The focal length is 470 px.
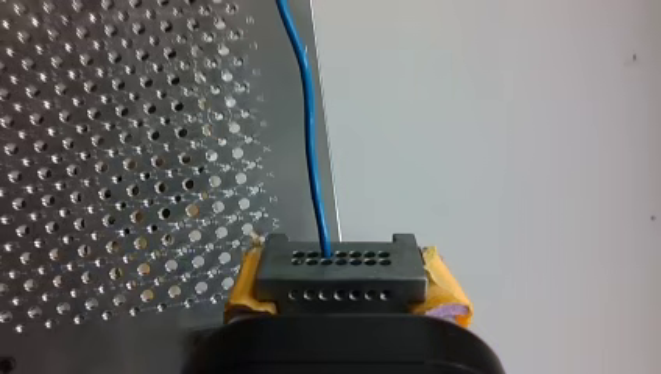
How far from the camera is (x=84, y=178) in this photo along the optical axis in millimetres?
351

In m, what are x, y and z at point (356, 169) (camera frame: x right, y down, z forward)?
(0.020, -0.026, 0.394)

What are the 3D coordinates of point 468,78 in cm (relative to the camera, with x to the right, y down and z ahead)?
(11.7, -10.5, 40.7)

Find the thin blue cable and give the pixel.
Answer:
[311, 141]

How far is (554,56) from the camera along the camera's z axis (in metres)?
0.417

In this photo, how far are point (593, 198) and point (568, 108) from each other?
86mm

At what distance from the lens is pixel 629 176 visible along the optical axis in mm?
434

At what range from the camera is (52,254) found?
350mm

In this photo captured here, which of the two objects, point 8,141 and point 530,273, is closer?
point 8,141

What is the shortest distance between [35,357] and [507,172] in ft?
1.333

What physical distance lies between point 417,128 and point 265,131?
12.9 cm

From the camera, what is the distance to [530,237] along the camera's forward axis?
42.6 centimetres

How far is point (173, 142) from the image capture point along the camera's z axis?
36.0cm

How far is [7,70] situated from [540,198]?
0.442m

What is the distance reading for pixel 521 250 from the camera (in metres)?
0.427

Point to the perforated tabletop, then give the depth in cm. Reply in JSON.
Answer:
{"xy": [117, 156], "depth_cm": 35.4}

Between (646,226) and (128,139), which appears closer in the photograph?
(128,139)

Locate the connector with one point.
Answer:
(343, 270)

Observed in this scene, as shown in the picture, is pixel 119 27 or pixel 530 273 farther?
pixel 530 273

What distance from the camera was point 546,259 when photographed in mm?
431
